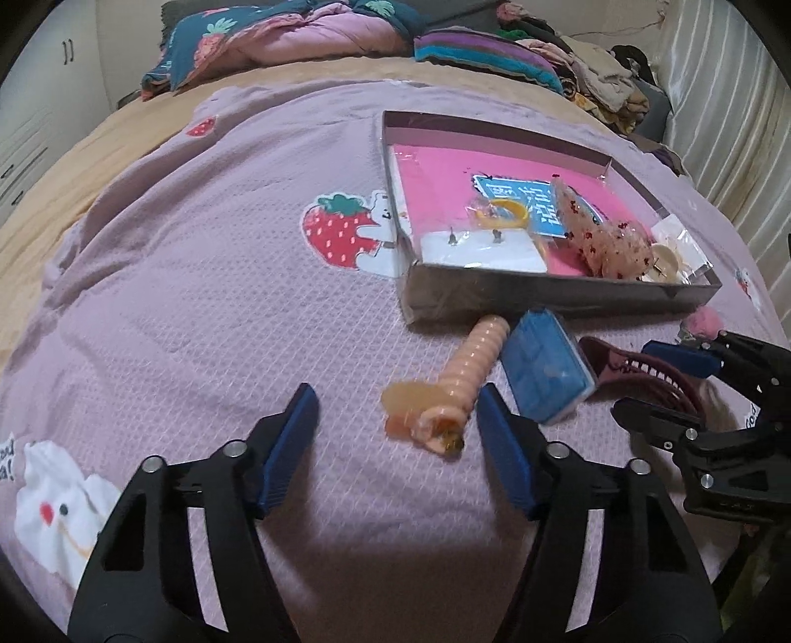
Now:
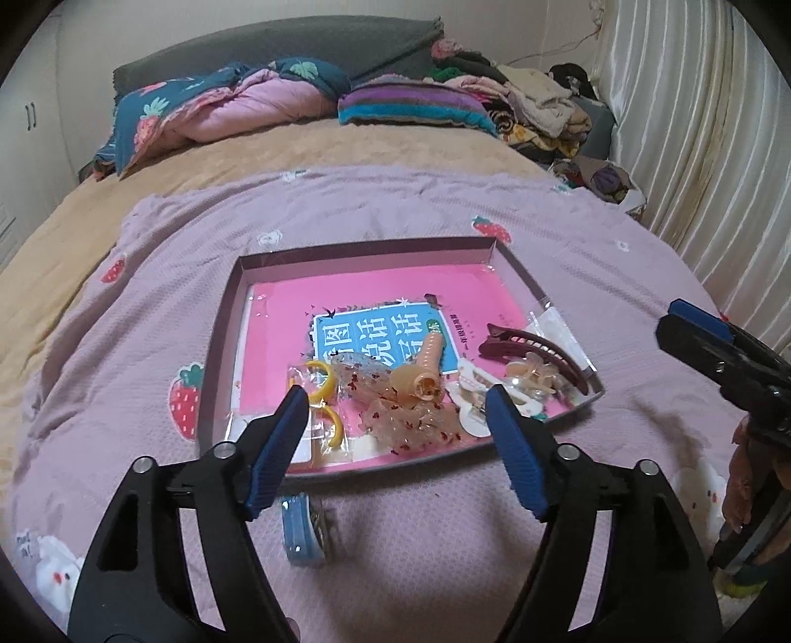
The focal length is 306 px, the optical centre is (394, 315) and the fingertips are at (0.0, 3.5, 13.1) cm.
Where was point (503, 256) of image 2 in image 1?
[618, 174]
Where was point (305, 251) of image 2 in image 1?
[455, 120]
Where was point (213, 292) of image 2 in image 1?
[347, 143]
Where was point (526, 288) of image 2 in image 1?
[643, 200]
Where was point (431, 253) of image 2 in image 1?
[561, 156]
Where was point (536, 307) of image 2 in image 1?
[653, 215]
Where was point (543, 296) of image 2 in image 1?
[659, 207]
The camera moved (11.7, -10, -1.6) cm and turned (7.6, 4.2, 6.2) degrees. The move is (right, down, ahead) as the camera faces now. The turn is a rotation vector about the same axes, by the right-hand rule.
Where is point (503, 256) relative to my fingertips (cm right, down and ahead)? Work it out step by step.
Match in image 1: (618, 174)
Lens distortion: too large to triangulate
Estimated depth ≈ 34.1 cm
Right of the camera ≈ 12.8 cm
Down from the camera ≈ -7.0 cm
Offset = (right, down, depth) - fingertips = (12.8, -7.0, 34.1) - (0.0, 3.5, 13.1) = (12.8, -10.5, 21.0) cm
Is that point where the fingertips would close? no
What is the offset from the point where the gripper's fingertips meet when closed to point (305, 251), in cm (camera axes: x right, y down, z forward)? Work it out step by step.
Match in image 1: (455, 120)
Lens distortion: too large to triangulate
Estimated depth ≈ 31.1 cm
Right of the camera ≈ -9.5 cm
Down from the camera ≈ -6.9 cm
Offset = (right, down, depth) - fingertips = (-9.5, -6.9, 31.1) - (0.0, 3.5, 13.1) = (-9.5, -10.4, 18.0) cm
Is that point where the fingertips would close? no
